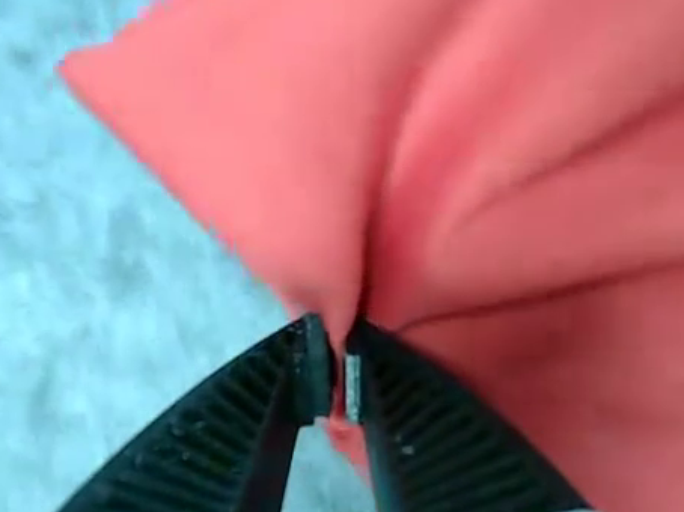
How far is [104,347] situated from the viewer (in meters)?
0.13

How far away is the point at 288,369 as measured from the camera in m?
0.12

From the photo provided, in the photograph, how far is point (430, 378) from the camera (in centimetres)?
11.0

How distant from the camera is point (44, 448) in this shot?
0.447 ft

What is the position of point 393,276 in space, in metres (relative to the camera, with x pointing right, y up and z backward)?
(0.011, -0.004, -0.143)

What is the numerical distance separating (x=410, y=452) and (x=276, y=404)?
0.02 m

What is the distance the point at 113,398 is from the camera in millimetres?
135

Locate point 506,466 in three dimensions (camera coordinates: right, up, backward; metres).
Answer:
(0.022, -0.028, -0.091)

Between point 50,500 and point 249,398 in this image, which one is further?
point 50,500

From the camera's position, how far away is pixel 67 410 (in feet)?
0.45

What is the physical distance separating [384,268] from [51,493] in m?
0.08

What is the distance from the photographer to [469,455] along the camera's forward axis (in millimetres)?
93

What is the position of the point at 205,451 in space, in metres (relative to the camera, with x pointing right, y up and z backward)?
(-0.019, -0.027, -0.095)

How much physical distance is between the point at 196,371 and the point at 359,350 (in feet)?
0.11

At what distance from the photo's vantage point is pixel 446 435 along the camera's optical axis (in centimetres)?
9.7

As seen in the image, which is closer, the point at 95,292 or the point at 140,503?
the point at 140,503

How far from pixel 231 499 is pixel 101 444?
0.201ft

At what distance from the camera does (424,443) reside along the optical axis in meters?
0.10
